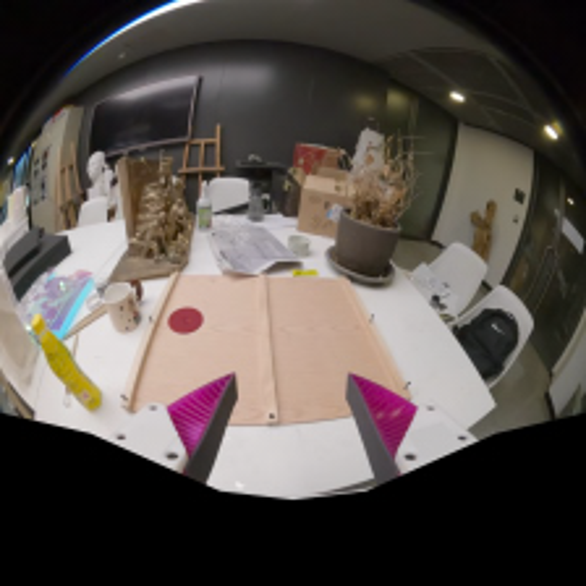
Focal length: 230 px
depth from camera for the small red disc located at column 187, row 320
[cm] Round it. Around 52 cm.
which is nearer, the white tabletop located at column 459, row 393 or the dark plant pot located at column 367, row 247 Should be the white tabletop.
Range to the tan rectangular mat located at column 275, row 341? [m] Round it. Maybe 0.51 m.
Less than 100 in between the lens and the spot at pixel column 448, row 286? Yes
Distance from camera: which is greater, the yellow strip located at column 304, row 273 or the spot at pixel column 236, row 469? The yellow strip located at column 304, row 273, by depth.
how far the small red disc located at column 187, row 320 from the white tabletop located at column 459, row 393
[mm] Looks like 710 mm.
